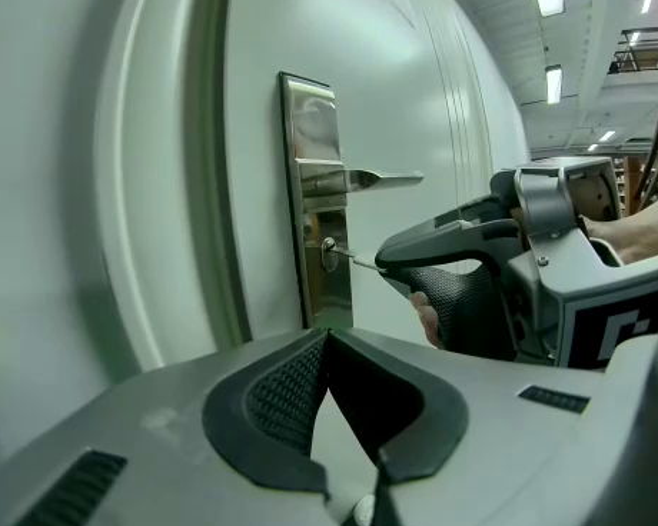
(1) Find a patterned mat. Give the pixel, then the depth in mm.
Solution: I'd need a view that shows the patterned mat, and this one doesn't.
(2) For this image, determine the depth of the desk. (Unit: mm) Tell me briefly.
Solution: The camera can't see the desk from here.
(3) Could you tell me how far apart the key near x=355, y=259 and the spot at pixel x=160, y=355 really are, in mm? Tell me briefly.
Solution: Around 230 mm.
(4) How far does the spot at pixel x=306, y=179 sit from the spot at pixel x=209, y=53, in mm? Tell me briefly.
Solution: Estimated: 162 mm.
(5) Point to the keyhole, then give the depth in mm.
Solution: x=328, y=247, 238 mm
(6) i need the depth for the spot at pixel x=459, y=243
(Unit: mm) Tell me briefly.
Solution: Somewhere near 134 mm.
